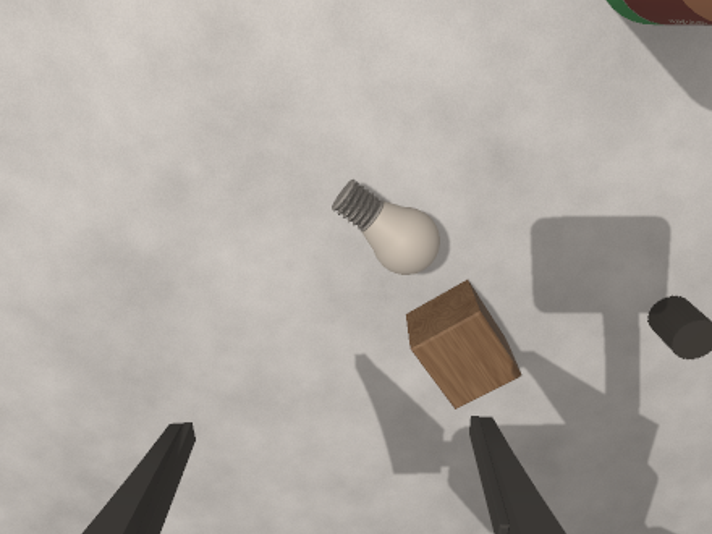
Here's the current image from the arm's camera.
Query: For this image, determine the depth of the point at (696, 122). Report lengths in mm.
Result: Approximately 228 millimetres.
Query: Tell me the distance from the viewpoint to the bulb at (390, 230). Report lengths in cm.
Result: Approximately 22.5 centimetres.
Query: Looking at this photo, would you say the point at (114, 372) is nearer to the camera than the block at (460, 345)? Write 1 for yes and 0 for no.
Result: 0
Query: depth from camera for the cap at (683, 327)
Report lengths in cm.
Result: Approximately 24.4 centimetres.
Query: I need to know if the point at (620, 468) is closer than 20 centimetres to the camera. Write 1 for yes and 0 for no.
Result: 0
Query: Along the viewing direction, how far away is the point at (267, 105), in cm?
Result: Approximately 23.0 centimetres.
